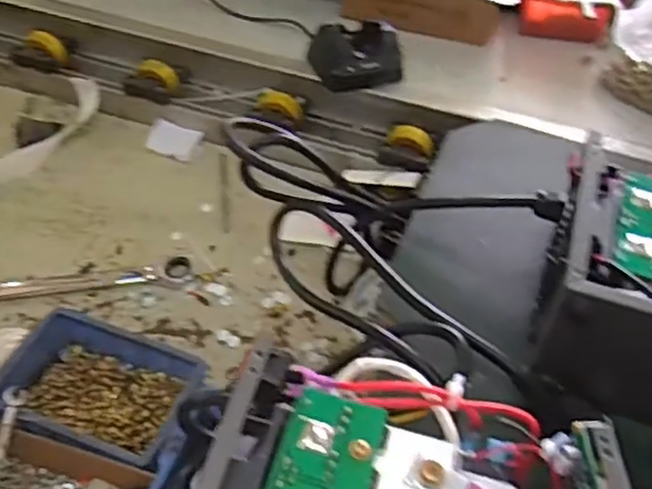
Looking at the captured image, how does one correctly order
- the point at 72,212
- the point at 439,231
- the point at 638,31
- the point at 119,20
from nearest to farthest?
the point at 439,231 < the point at 638,31 < the point at 72,212 < the point at 119,20

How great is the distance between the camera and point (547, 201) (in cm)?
54.7

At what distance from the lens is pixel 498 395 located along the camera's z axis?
1.521ft

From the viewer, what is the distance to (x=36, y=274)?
681mm

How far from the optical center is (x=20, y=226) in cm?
72.1

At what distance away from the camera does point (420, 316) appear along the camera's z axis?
1.679 feet

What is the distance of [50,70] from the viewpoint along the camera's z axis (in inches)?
31.28

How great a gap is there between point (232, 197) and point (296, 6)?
23.4cm

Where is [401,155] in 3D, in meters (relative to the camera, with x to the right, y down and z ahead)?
(0.075, -0.089, 0.703)

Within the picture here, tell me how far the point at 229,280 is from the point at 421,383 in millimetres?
313

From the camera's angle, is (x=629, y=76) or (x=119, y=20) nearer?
(x=629, y=76)

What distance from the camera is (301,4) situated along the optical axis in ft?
2.592

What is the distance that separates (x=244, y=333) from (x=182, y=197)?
0.180 m

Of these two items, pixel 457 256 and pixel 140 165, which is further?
pixel 140 165

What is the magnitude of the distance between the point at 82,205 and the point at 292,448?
469mm

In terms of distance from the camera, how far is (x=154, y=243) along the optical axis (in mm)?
699

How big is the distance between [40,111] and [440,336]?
1.838 feet

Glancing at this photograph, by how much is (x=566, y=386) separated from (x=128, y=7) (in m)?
0.628

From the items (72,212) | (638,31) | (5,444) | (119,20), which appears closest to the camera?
(5,444)

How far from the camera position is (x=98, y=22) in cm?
82.2

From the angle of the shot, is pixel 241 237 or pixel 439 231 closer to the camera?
pixel 439 231

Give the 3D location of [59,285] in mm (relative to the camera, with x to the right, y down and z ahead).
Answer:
(-248, 38, 668)

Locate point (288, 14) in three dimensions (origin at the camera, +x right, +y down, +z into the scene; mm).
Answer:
(-42, -256, 779)
